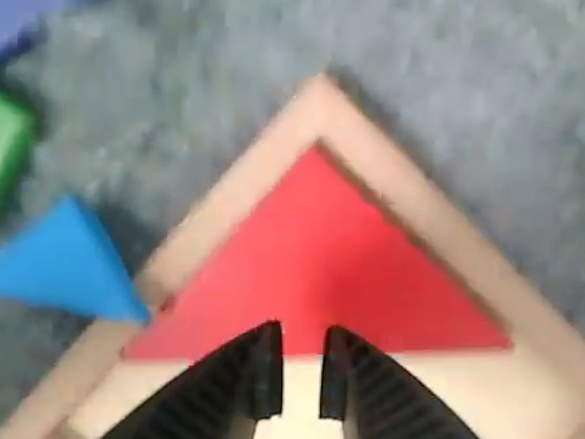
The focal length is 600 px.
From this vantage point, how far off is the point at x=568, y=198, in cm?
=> 14.3 centimetres
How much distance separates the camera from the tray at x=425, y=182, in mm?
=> 137 millimetres
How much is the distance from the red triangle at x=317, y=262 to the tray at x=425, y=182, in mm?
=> 31 millimetres
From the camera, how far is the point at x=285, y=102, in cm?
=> 14.1 centimetres
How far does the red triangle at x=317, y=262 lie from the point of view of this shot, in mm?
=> 140 millimetres
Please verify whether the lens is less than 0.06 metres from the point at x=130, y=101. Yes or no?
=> No
